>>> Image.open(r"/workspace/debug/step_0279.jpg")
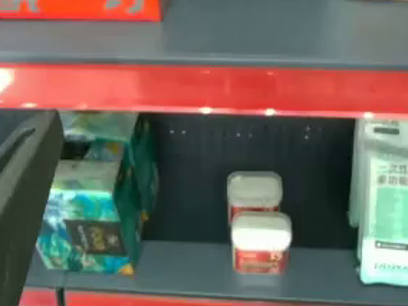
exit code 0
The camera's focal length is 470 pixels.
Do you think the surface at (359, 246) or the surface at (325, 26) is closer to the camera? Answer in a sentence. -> The surface at (325, 26) is closest.
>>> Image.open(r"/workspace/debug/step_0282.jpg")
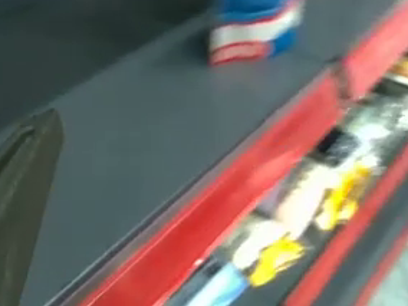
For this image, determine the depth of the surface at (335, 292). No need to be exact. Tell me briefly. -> Somewhere near 112 cm.
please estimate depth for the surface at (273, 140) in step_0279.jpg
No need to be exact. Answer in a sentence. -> The camera is 85 cm from the surface at (273, 140) in step_0279.jpg.
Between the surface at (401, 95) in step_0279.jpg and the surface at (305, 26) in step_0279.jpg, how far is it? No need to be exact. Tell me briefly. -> Somewhere around 11 cm.
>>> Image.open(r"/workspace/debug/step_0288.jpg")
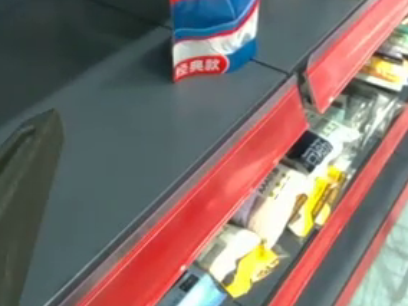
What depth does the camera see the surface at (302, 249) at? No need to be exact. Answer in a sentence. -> The depth is 77 cm.
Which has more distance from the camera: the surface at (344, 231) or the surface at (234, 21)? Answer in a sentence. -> My answer is the surface at (344, 231).
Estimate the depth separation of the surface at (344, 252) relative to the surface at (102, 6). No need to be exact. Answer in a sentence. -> The surface at (344, 252) is 71 cm farther back.
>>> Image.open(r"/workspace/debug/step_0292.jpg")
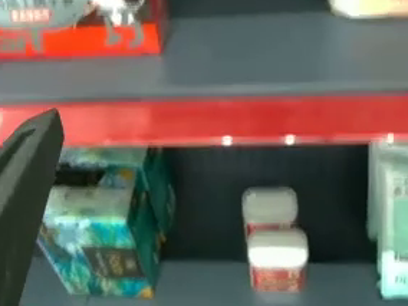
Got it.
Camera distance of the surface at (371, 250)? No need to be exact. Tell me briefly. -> 77 cm.
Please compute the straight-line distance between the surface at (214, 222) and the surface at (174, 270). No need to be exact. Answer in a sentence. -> It comes to 11 cm.
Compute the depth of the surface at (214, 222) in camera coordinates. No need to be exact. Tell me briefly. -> About 84 cm from the camera.
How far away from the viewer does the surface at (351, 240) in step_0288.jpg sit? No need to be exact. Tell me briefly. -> Looks like 122 cm.
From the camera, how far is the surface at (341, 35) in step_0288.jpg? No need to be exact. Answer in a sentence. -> It's roughly 43 cm from the lens.
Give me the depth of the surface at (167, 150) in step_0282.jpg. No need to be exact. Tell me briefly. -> Approximately 33 cm.
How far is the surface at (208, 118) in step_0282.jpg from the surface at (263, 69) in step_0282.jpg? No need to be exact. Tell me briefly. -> 8 cm or so.
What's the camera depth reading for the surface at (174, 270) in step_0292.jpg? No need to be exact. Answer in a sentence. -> The depth is 79 cm.
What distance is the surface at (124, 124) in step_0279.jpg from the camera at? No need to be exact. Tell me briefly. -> 70 cm, roughly.
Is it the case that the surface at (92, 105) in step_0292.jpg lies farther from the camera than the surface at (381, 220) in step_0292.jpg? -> no
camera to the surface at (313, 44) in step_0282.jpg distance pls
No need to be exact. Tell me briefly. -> 41 cm or so.
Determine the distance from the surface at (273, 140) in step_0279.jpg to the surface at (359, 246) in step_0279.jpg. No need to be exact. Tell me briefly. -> 23 cm or so.
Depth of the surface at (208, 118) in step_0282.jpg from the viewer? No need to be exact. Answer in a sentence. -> It's roughly 35 cm from the lens.
